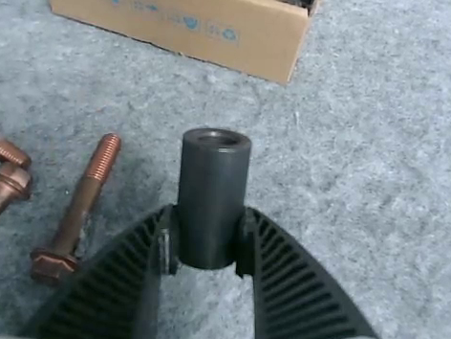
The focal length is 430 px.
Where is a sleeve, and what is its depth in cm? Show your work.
Location: (213, 178)
Edge pixels: (201, 268), (218, 128)
Size in the image = √((218 - 201)² + (268 - 128)²) = 141 px
True size ≈ 3.8 cm
Distance = focal length · true size / size in the image = 430 · 3.8 / 141 = 11.6 cm
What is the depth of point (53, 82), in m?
0.235
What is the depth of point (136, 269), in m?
0.096
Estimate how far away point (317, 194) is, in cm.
20.8
